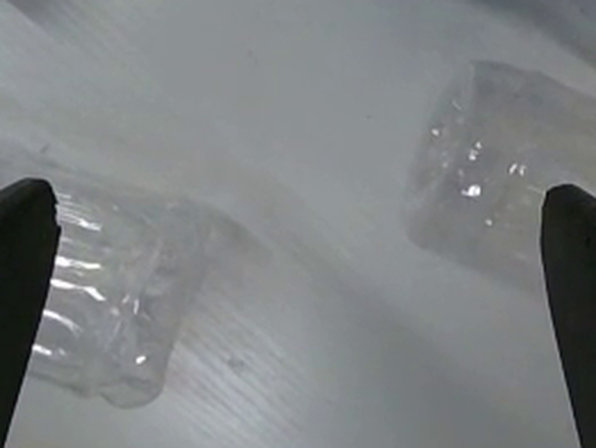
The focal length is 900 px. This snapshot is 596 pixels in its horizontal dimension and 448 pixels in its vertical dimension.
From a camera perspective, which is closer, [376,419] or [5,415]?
[5,415]

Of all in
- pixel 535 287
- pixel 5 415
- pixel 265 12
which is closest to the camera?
pixel 5 415

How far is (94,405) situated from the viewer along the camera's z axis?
330mm

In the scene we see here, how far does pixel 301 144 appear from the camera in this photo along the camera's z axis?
0.999 feet

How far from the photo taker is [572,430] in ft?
1.081

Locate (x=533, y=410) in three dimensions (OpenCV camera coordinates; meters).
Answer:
(0.084, 0.065, 0.328)

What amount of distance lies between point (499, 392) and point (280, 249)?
0.093 metres

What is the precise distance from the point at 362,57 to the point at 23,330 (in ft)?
0.600

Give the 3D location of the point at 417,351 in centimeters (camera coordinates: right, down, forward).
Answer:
(4.2, 4.4, 32.3)

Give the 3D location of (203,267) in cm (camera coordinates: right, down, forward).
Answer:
(-3.2, 1.4, 31.6)

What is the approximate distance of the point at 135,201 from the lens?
311 mm

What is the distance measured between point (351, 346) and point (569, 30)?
5.23 inches

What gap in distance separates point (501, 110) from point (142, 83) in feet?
0.401

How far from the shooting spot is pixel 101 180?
30.9 cm

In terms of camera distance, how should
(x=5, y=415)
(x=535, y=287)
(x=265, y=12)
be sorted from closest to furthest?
(x=5, y=415)
(x=265, y=12)
(x=535, y=287)

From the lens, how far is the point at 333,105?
0.301 metres

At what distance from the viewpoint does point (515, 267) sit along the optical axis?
314mm

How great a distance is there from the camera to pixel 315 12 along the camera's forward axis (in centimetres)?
29.3

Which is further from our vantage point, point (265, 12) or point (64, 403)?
point (64, 403)

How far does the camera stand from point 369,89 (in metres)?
0.299

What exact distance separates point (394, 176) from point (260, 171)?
46mm

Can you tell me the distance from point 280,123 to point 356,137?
0.026 meters

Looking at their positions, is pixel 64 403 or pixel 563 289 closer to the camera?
pixel 563 289
